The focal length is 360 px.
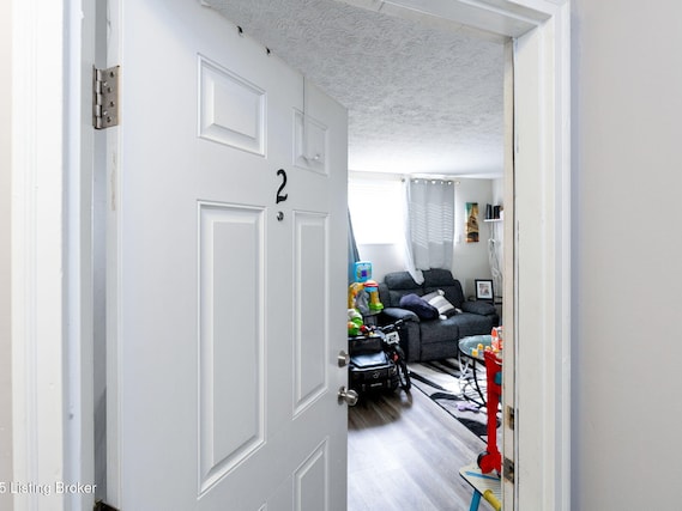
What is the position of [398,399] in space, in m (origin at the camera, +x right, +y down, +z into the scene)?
(0.55, 1.38, 3.42)

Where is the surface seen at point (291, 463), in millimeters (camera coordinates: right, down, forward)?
(-139, 593, 1019)

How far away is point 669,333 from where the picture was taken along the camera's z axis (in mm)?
621

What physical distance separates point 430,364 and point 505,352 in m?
3.72

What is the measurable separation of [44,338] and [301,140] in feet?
2.53

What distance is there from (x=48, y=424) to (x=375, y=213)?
4.76 m

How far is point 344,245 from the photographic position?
53.9 inches

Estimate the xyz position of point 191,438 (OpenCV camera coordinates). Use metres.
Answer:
(-0.29, 0.36, 0.71)

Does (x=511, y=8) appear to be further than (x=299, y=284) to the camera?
No

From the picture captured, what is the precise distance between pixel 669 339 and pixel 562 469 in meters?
0.35

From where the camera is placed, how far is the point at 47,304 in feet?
1.65

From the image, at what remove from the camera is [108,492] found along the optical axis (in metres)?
0.59

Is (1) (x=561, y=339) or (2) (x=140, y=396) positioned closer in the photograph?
(2) (x=140, y=396)

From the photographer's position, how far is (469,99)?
2.30 metres

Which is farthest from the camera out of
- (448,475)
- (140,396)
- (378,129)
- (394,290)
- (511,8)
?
(394,290)

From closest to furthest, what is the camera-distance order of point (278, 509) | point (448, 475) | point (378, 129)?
point (278, 509), point (448, 475), point (378, 129)

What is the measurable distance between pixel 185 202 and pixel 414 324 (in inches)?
155

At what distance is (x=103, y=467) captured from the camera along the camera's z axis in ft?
1.98

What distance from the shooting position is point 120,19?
1.89 ft

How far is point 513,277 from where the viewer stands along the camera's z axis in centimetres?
84

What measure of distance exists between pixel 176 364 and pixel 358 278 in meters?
3.87

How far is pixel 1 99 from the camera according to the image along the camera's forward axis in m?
0.50
